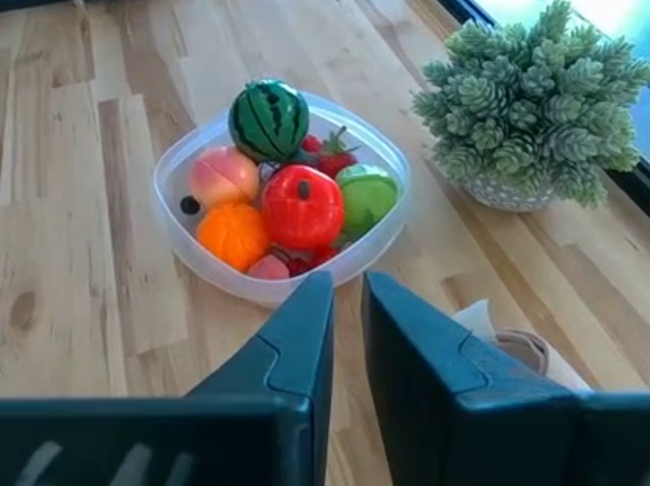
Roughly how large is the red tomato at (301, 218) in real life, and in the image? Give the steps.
True span ≈ 6.3 cm
Opposite edges: (301, 165), (301, 251)
Apparent span = 251 - 165 = 86 px
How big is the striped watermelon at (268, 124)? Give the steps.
True span ≈ 6.8 cm
Opposite edges: (267, 79), (270, 165)
Apparent span = √((270 - 267)² + (165 - 79)²) = 86 px
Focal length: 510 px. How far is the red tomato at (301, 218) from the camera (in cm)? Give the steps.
Distance from the camera = focal length · true span / apparent span = 510 · 6.3 / 86 = 37.4 cm
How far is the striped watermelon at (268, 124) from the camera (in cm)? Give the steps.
Distance from the camera = focal length · true span / apparent span = 510 · 6.8 / 86 = 40.3 cm
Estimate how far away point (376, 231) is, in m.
0.373
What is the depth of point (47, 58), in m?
0.593
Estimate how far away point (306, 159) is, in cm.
42.2
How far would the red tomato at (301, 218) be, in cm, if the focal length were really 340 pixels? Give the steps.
Distance from the camera = focal length · true span / apparent span = 340 · 6.3 / 86 = 24.9 cm
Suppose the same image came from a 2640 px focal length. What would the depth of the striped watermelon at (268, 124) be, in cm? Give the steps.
Distance from the camera = focal length · true span / apparent span = 2640 · 6.8 / 86 = 208.7 cm
